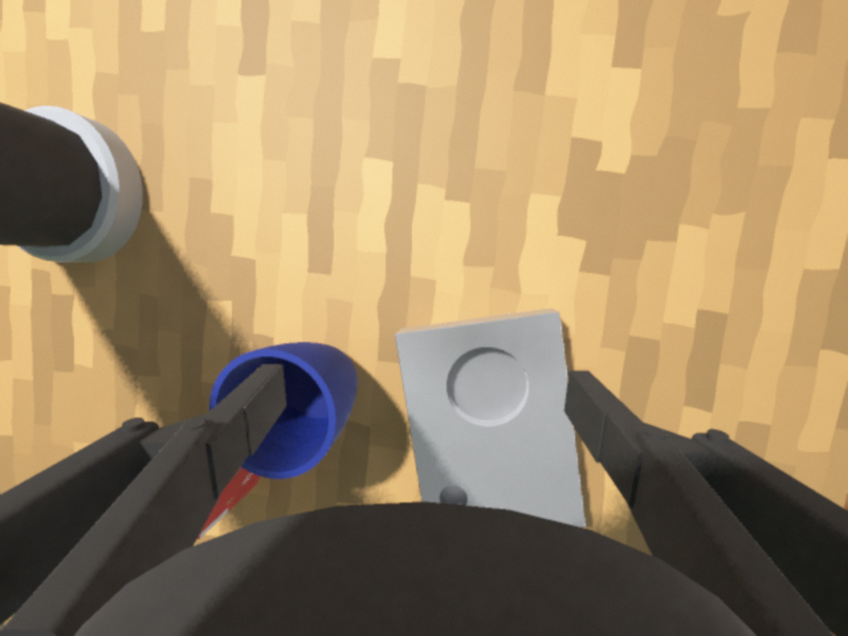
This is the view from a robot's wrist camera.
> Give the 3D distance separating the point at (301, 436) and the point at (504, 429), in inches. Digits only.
4
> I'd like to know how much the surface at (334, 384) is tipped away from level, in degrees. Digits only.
88
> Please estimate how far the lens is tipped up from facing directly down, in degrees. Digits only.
10
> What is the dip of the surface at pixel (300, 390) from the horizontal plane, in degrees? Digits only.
0
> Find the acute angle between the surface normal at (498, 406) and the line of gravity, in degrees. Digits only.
0
